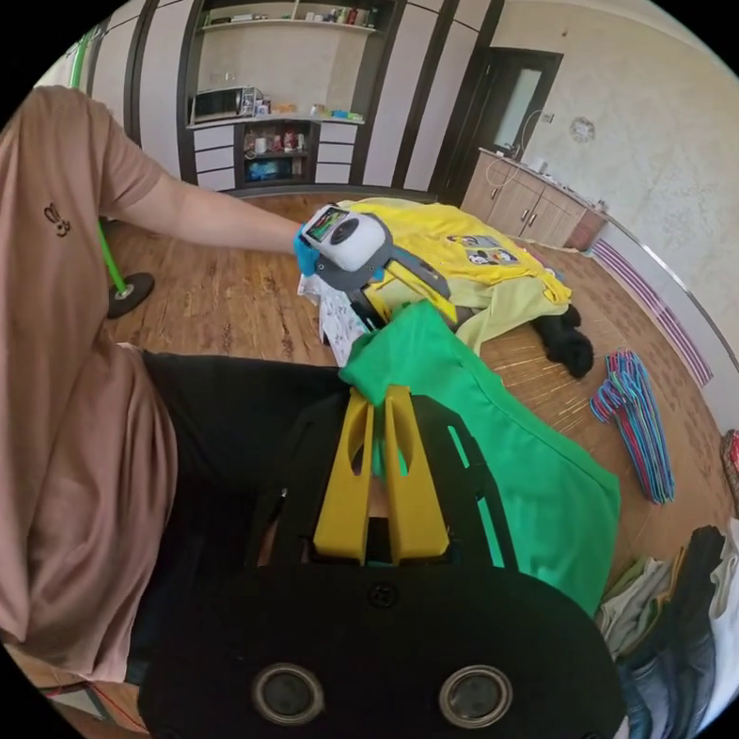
Question: Which one is deeper in the image, the surface at (568, 305) or the surface at (576, 432)? Answer in a sentence.
Answer: The surface at (568, 305) lies farther out.

Question: Estimate the camera's range to the surface at (297, 177). Answer in a sentence.
Answer: I'd say 254.5 cm.

Question: Determine whether the surface at (209, 379) is positioned at a distance of less than 20 cm from the camera. Write 1 for yes and 0 for no.
Answer: 0

Question: Is the surface at (472, 159) farther from the camera than the surface at (262, 259), or is it the other way around? Answer in a sentence.
Answer: I think the surface at (472, 159).

Question: Compute the norm of the vector from the surface at (209, 379) to the surface at (191, 538). Tell me briefly.
Answer: Straight line: 20.4 cm.

Question: Please give distance of the surface at (576, 432) from the surface at (472, 159). Answer in a sentence.
Answer: My estimate is 327.3 cm.

